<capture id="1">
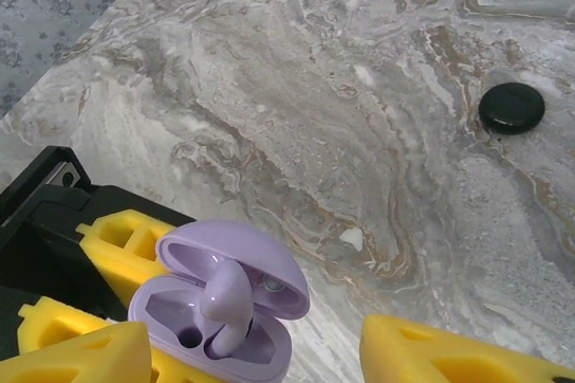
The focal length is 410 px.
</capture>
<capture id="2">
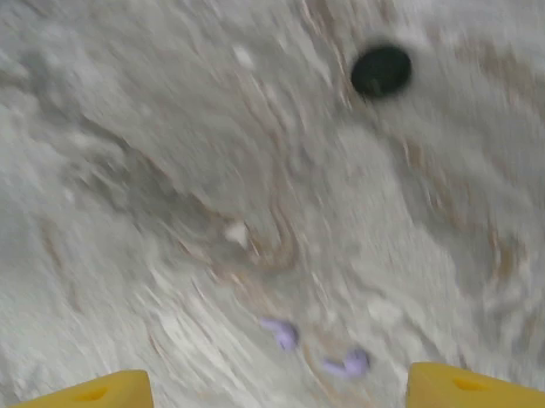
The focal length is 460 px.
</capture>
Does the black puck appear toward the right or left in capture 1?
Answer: Right.
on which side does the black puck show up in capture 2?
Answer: Right.
